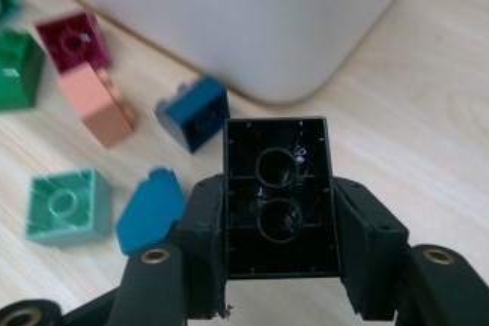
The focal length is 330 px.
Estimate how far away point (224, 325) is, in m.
0.15
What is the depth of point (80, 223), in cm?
15.9
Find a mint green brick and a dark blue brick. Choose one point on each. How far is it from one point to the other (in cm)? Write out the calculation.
Mint green brick: pixel (68, 206), depth: about 16.2 cm
Dark blue brick: pixel (193, 113), depth: about 16.0 cm
Difference across the image: about 7.8 cm
Depth difference = 16.2 - 16.0 = 0.2 cm
Total distance = sqrt(difference across the image^2 + depth difference^2) = sqrt(7.8^2 + 0.2^2) = 7.8 cm
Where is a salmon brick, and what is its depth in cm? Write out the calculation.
Location: (98, 102)
Edge pixels: (79, 115), (116, 90)
Size in pixels = sqrt((116 - 79)^2 + (115 - 90)^2) = 45 px
True size: about 2.3 cm
Depth = focal length * true size / size in pixels = 330 * 2.3 / 45 = 16.9 cm
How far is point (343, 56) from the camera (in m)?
0.19
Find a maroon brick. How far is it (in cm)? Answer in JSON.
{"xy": [71, 41], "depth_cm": 20.4}
